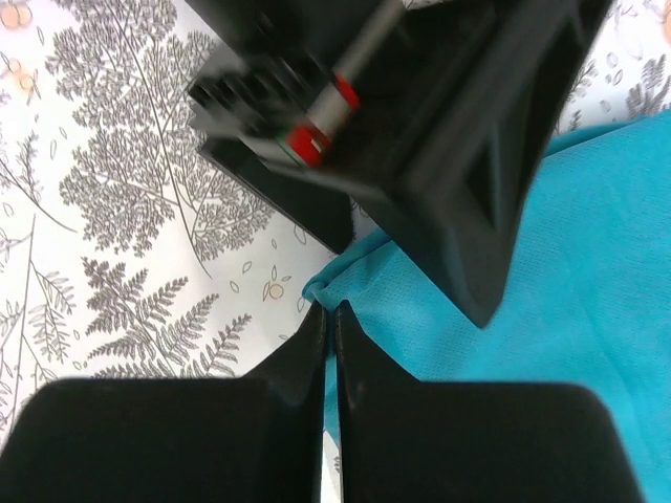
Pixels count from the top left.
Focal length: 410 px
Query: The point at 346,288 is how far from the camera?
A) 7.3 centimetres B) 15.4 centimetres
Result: B
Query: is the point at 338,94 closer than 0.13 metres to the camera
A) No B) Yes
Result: B
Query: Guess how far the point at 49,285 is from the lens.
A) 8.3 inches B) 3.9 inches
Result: A
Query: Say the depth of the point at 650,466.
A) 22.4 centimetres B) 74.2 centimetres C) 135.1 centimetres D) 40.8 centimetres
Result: A
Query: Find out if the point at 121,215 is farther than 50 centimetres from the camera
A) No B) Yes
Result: A
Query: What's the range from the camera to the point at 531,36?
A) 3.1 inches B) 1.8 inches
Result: A
